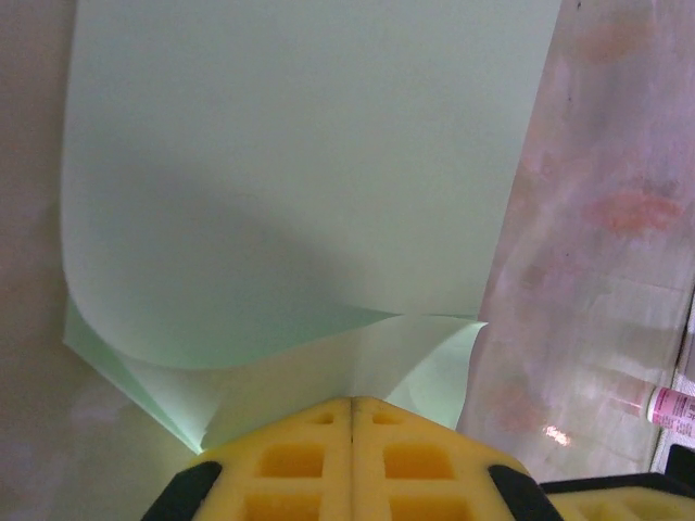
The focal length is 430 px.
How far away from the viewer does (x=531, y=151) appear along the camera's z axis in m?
0.130

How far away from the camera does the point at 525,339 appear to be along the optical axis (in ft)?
0.495

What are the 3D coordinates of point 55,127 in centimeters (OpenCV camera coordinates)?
(-3.6, -1.6, 5.2)

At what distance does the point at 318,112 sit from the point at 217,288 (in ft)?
0.117

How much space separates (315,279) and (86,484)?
0.157 ft

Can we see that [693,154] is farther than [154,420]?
Yes

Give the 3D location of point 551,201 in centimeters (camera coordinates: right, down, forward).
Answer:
(7.0, -2.0, 14.5)

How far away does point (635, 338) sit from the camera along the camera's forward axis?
0.839 feet

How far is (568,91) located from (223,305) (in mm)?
133

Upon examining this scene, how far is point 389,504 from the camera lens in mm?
56

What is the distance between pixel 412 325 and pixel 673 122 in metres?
0.222

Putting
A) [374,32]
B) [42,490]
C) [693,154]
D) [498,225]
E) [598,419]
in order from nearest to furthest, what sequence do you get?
[42,490]
[374,32]
[498,225]
[598,419]
[693,154]

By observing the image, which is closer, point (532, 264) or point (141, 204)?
point (141, 204)

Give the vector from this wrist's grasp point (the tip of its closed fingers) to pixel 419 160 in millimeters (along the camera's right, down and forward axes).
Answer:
(15, -52, 2)

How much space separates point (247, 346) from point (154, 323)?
0.056 feet

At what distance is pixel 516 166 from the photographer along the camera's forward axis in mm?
126

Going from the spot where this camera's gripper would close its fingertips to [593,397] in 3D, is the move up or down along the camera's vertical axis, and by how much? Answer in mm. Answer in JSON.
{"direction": "down", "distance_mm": 42}

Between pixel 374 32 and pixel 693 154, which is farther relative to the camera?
pixel 693 154

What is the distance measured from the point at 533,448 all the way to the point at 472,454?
0.132m

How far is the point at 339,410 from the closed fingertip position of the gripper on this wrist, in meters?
0.013

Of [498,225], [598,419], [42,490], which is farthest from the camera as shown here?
[598,419]

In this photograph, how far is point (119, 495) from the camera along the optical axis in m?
0.065

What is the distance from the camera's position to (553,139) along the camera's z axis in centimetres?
13.8

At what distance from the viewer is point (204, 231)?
0.066m

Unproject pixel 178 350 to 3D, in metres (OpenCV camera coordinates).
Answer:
(-0.027, 0.014, 0.067)

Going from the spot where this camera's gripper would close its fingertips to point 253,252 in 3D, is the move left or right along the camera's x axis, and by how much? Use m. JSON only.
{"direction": "left", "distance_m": 0.017}

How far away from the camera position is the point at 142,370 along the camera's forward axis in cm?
6.4
